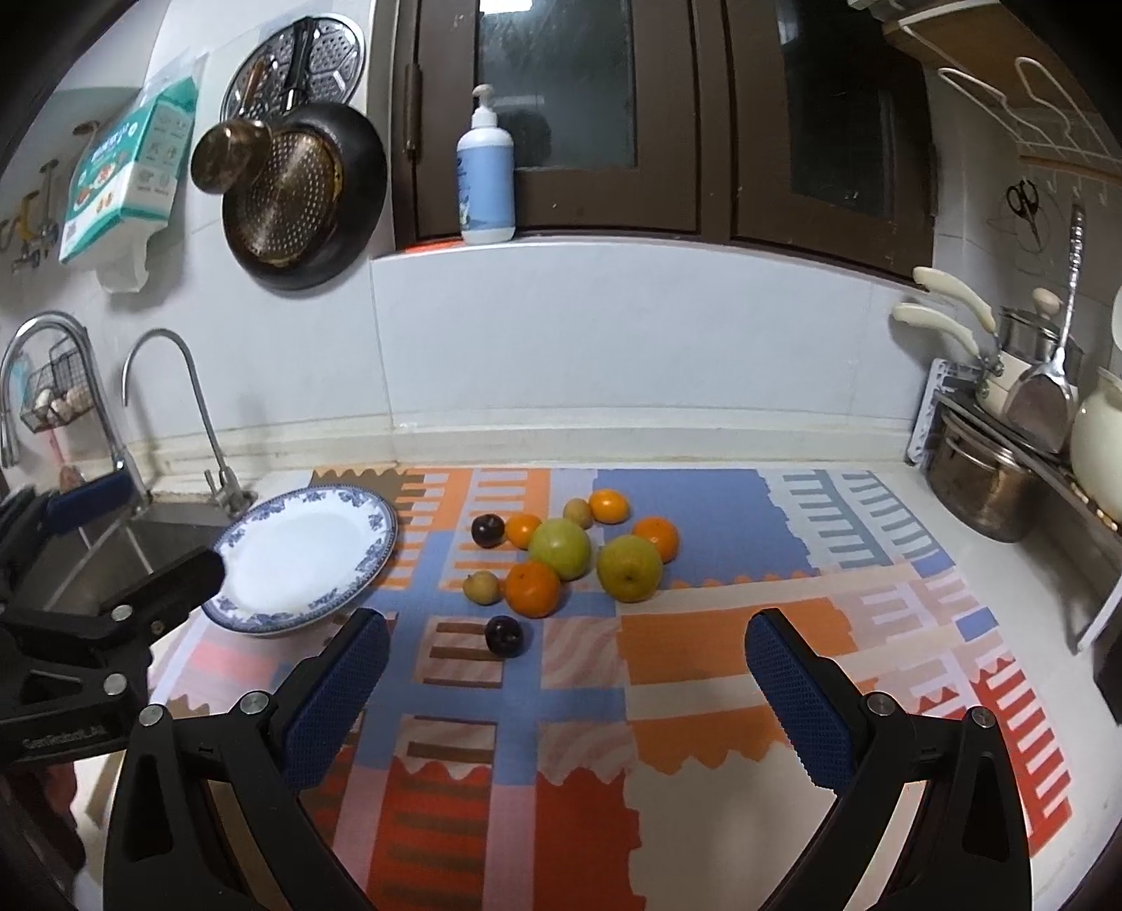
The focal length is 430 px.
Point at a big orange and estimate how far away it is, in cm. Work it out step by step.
Pixel: (531, 589)
Edge pixels: (505, 579), (559, 599)
Apparent size = sqrt((559 - 505)^2 + (599 - 579)^2) = 58 px
Physical size ≈ 4.0 cm
Distance = focal length * physical size / apparent size = 430 * 4.0 / 58 = 29.7 cm
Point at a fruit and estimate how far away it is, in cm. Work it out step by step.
Pixel: (629, 564)
Edge pixels: (629, 535), (629, 602)
Apparent size = 602 - 535 = 67 px
Physical size ≈ 4.9 cm
Distance = focal length * physical size / apparent size = 430 * 4.9 / 67 = 31.4 cm
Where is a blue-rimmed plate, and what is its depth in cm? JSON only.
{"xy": [309, 549], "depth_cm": 36.3}
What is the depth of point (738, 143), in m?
0.370
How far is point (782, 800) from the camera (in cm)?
17.1
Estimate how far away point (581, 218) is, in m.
0.436
